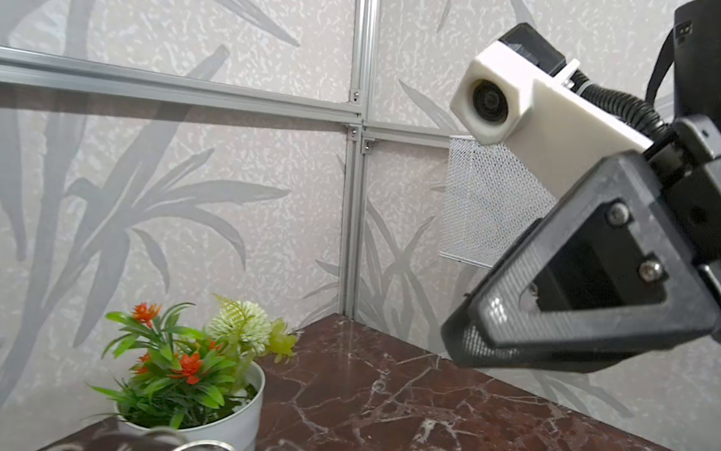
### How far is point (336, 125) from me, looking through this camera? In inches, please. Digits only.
33.3

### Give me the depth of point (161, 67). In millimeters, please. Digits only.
591

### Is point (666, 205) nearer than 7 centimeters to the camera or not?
no

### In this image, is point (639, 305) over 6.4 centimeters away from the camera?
yes

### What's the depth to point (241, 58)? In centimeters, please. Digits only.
66.9

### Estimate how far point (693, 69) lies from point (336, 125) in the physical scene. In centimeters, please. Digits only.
70.1

